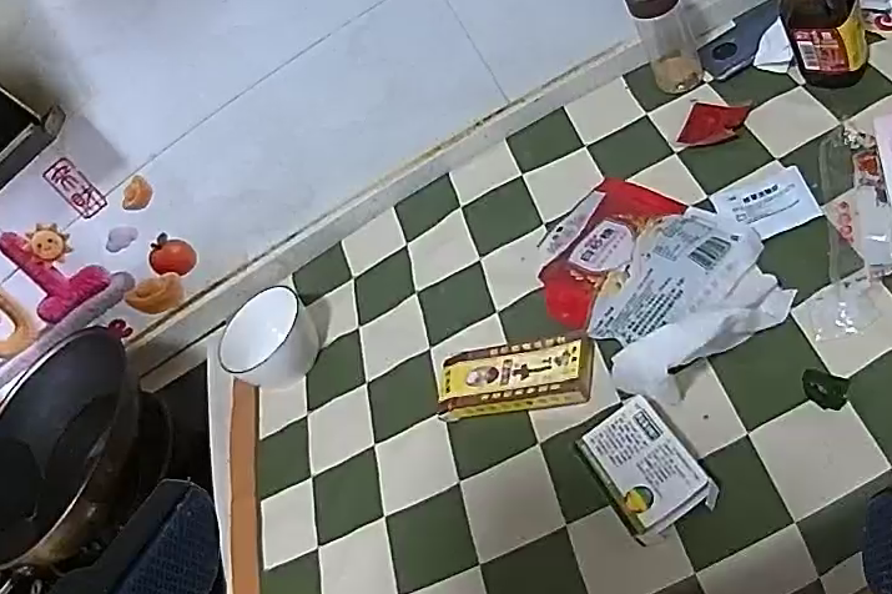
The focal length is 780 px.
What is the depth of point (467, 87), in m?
0.84
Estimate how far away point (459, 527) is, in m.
0.60
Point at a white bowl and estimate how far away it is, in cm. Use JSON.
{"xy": [268, 336], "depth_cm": 84.8}
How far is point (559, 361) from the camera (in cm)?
64.9
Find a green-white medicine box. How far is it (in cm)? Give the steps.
Location: (645, 464)
Endpoints: (610, 491), (684, 441)
Apparent size = sqrt((684 - 610)**2 + (491 - 441)**2) = 89 px
Physical size ~ 6.3 cm
Distance from the camera = focal length * physical size / apparent size = 780 * 6.3 / 89 = 55.2 cm
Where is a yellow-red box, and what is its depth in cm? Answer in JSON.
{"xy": [517, 376], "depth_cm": 65.9}
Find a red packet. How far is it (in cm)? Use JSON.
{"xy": [604, 228], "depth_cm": 72.5}
